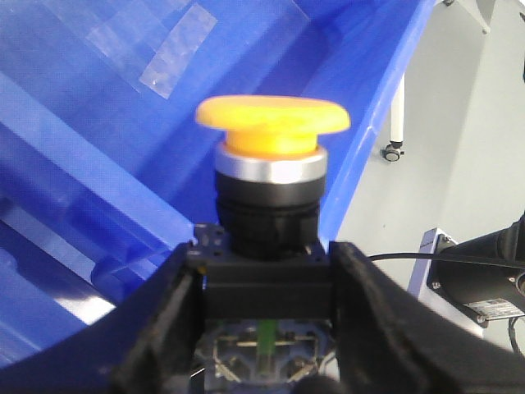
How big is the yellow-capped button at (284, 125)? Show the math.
Actual size: about 3.6 cm
Edges: (207, 125), (349, 125)
Size in the image = 349 - 207 = 142 px
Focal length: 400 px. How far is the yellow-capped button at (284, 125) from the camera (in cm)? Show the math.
Depth = focal length * actual size / size in the image = 400 * 3.6 / 142 = 10.1 cm
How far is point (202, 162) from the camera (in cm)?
38.1
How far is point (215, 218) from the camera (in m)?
0.371
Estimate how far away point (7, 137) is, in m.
0.156
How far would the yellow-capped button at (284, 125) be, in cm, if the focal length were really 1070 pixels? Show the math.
Depth = focal length * actual size / size in the image = 1070 * 3.6 / 142 = 27.1 cm
